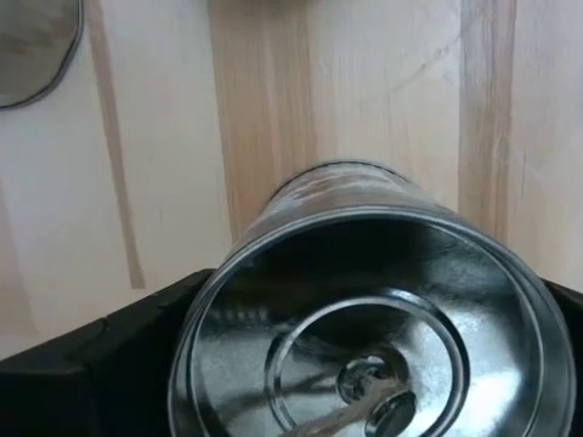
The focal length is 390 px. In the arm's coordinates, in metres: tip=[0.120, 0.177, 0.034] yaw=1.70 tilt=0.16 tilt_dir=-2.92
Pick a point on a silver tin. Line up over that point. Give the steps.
Silver tin: pixel (374, 328)
Spot straight below the gripper: (367, 286)
Error right in the picture ≈ -0.002 m
Error up in the picture ≈ 0.003 m
Picture right, in the arm's axes = (cos(yaw), sin(yaw)) = (cos(1.70), sin(1.70)) = (-0.129, 0.992)
Picture up, in the arm's axes = (-sin(yaw), cos(yaw)) = (-0.992, -0.129)
Move = error right × picture right + error up × picture up = -0.002 × (-0.129, 0.992) + 0.003 × (-0.992, -0.129) = (-0.003, -0.002) m
Goal = tip + move = (0.120, 0.177) + (-0.003, -0.002) = (0.117, 0.175) m
Length of the move = √((-0.003)² + (-0.002)²) = 0.004 m
Lined up before the move (within 0.02 m)? 0.004 < 0.02, so yes
